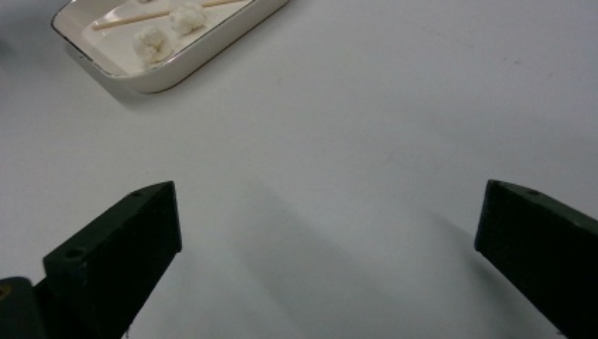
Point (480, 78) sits 14.4 cm from the camera.
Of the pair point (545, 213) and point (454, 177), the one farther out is point (454, 177).
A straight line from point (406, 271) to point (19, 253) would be 16.4 cm long.
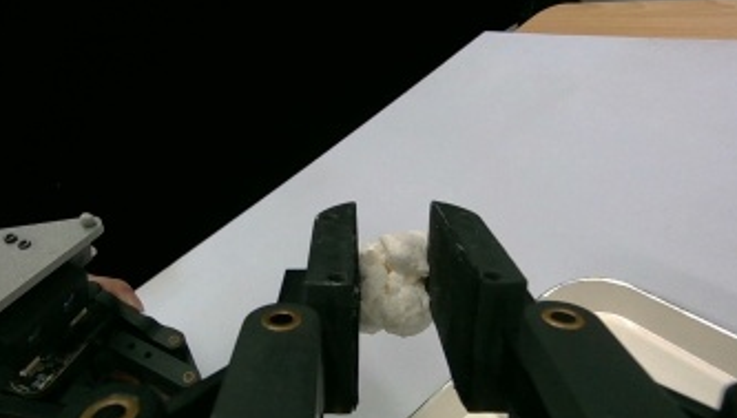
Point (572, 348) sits 6.1 cm from the camera.
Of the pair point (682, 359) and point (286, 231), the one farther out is point (286, 231).
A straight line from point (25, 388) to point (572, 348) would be 22.3 cm long.
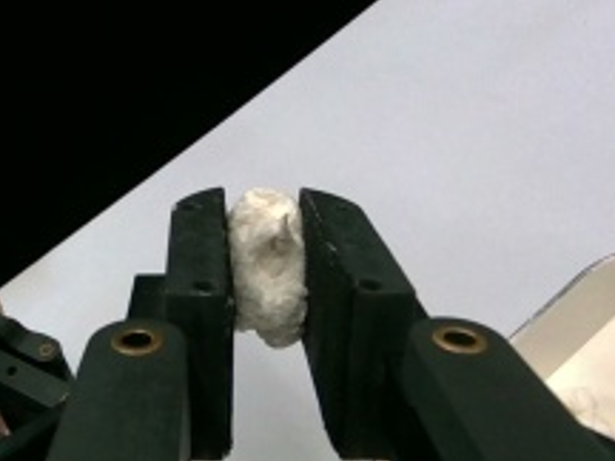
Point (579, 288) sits 21.8 cm from the camera.
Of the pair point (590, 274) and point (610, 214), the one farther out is point (610, 214).
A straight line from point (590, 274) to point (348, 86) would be 25.6 cm long.
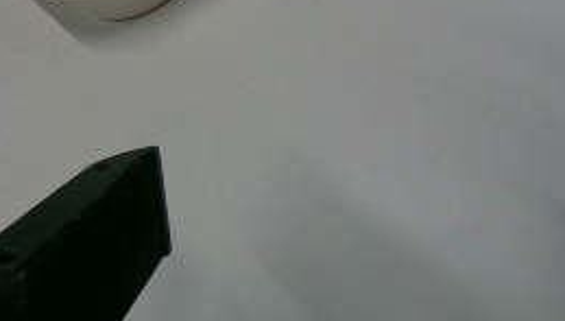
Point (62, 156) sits 16.3 cm from the camera.
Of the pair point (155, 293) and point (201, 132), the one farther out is point (201, 132).
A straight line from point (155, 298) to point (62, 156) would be 6.5 cm long.
